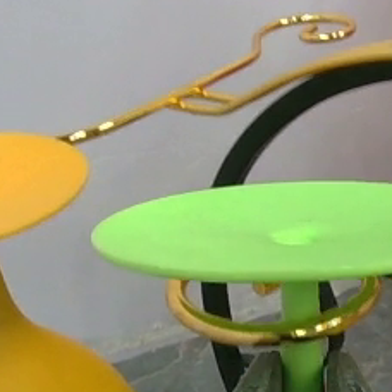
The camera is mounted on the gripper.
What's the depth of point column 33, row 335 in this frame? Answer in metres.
0.240 meters
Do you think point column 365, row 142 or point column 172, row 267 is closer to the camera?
point column 172, row 267
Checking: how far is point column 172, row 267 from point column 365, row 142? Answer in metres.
0.448 meters
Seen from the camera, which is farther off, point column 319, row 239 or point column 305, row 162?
point column 305, row 162
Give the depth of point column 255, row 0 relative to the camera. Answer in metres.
0.462 meters
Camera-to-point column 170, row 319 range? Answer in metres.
0.541 meters
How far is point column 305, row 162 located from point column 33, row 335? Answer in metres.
0.323 meters
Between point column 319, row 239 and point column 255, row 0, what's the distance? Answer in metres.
0.367 meters
